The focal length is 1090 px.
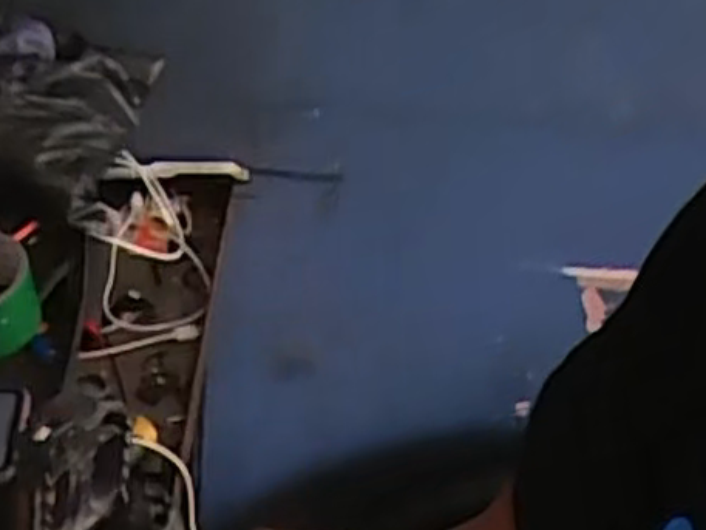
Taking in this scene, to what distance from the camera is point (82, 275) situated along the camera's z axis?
826mm

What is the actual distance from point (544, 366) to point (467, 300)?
12.5cm

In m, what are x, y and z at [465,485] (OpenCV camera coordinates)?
(0.125, 0.246, 1.224)

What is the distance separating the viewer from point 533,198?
996mm

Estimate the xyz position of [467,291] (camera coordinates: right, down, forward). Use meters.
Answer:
(0.110, 0.026, 1.080)

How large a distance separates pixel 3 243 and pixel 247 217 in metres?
0.290

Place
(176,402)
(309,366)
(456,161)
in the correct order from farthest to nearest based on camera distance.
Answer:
(309,366)
(456,161)
(176,402)

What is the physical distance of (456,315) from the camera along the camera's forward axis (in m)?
1.099

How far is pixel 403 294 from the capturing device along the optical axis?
42.60 inches

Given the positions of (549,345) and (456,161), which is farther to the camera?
(549,345)

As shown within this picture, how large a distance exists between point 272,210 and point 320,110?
11.4 centimetres

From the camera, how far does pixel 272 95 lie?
952mm

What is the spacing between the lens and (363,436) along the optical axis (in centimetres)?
117.0

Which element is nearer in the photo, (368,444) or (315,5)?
(315,5)

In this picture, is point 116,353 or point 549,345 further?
point 549,345

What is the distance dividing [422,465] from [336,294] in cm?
25.4

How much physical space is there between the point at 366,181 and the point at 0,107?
340mm

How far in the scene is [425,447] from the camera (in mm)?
1199

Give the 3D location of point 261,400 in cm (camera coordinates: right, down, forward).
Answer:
(-9.5, 14.3, 113.6)

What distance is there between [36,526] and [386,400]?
23.98 inches

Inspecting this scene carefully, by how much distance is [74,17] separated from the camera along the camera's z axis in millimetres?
1028

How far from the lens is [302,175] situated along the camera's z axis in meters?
0.980

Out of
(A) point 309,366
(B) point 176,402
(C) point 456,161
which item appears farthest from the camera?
(A) point 309,366
